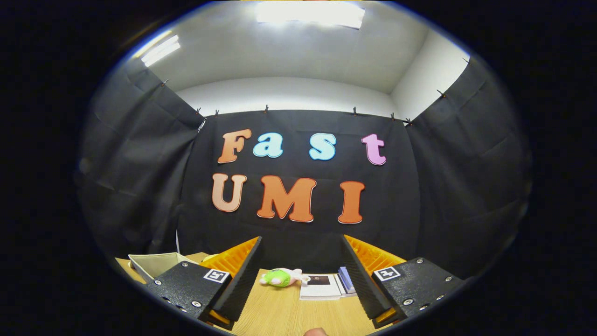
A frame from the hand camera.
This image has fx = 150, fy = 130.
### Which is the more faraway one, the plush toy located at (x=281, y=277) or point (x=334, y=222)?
Point (x=334, y=222)

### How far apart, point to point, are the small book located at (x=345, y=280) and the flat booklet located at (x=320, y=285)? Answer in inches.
Around 4.7 inches

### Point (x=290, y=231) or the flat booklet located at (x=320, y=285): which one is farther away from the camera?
Point (x=290, y=231)

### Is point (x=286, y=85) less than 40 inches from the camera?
No

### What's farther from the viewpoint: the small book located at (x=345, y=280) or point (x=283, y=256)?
Point (x=283, y=256)

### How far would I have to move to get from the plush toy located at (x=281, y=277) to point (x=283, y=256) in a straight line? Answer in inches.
Around 13.1 inches

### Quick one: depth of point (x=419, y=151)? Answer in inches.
Around 37.4 inches

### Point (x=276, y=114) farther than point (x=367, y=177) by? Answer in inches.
Around 11.3 inches

